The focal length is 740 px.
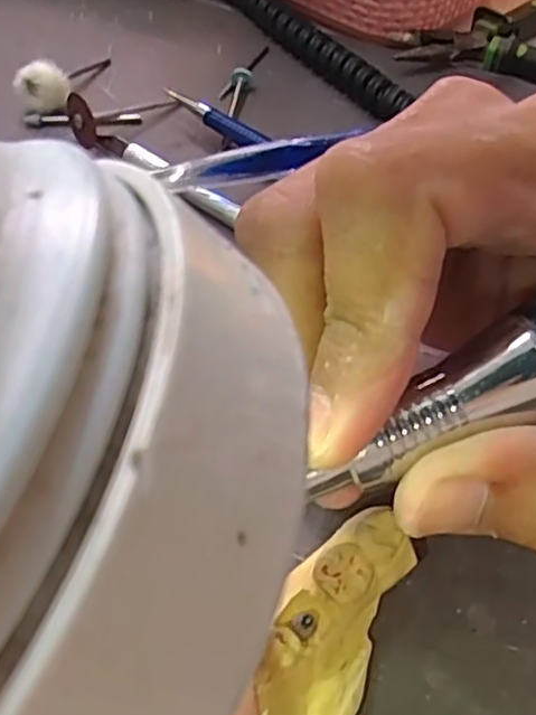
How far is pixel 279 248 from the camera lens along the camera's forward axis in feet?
0.381

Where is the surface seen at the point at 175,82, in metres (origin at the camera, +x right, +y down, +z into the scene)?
(-0.037, -0.113, 0.299)

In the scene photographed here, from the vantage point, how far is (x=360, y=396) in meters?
0.108

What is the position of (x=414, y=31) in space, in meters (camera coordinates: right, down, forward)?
(0.063, -0.140, 0.302)

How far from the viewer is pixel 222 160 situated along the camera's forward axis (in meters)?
0.243

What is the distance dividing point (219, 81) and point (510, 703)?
0.244 metres

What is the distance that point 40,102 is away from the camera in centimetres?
28.2

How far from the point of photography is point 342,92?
0.293 metres

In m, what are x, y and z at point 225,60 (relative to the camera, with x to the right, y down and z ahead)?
(-0.017, -0.125, 0.306)

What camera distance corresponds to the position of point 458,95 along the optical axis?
0.134 metres

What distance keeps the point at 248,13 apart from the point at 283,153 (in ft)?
0.398

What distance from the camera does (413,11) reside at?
0.295 meters

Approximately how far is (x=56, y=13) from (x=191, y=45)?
0.212ft

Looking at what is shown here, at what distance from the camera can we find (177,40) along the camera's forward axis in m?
0.320

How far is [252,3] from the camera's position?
0.322 meters
